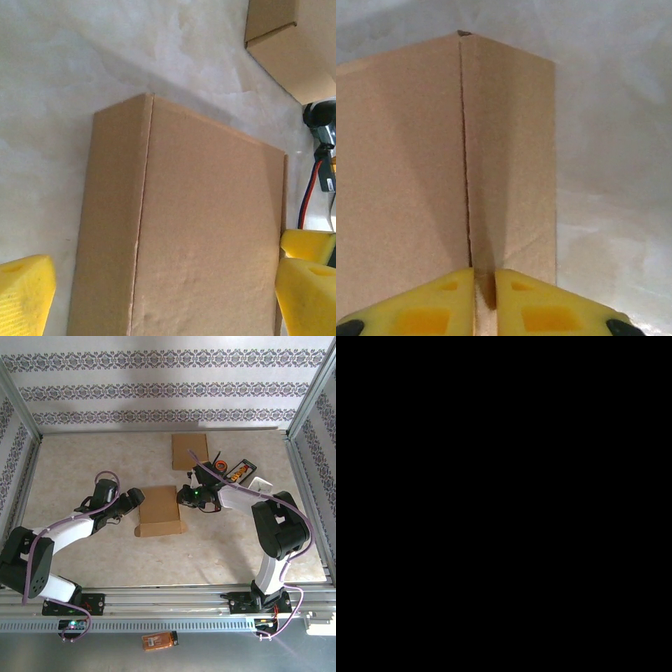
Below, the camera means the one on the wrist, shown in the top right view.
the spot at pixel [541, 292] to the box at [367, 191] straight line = 7.4 cm
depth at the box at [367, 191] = 11.7 cm
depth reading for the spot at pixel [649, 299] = 11.7 cm
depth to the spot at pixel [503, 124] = 9.7 cm
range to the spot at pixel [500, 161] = 9.7 cm
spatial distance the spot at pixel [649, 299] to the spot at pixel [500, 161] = 7.3 cm
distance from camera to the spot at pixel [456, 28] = 14.8 cm
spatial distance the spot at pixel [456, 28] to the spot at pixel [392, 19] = 4.7 cm
